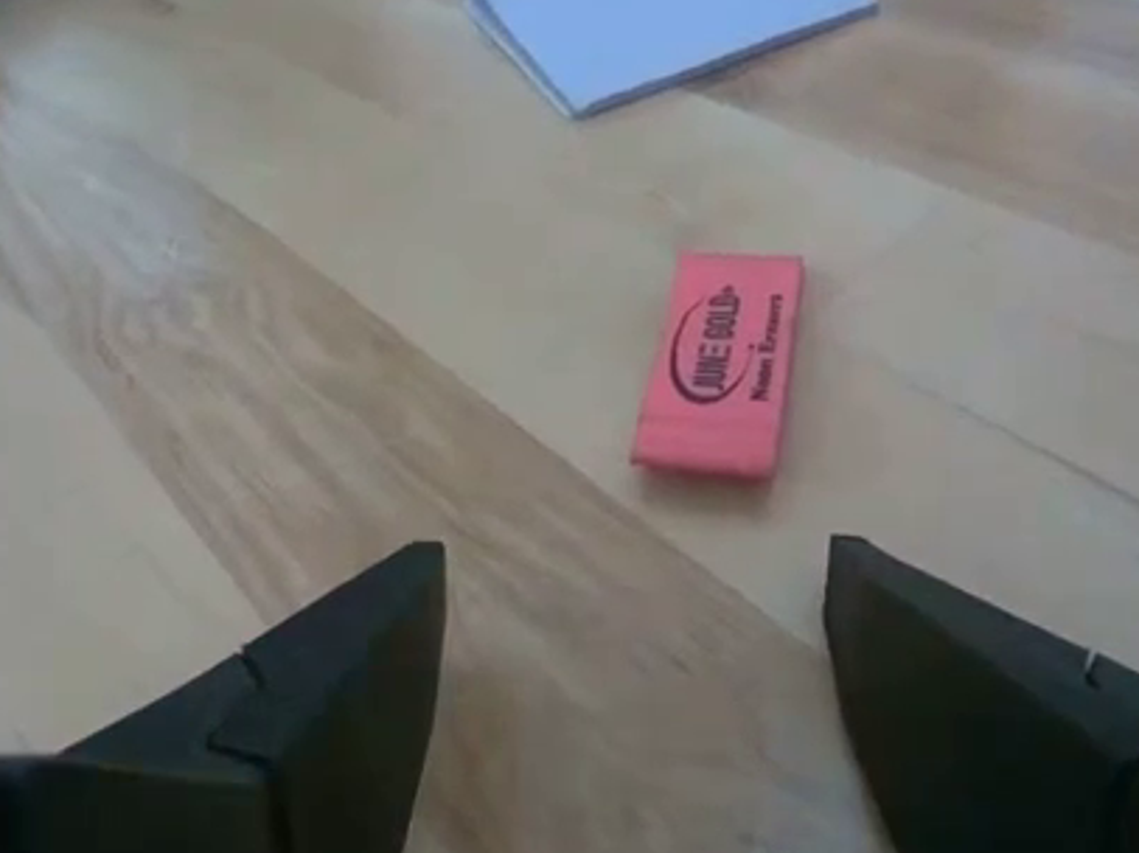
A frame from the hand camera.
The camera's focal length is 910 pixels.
Quick one: is the pink eraser under 4 centimetres wide?
Answer: yep
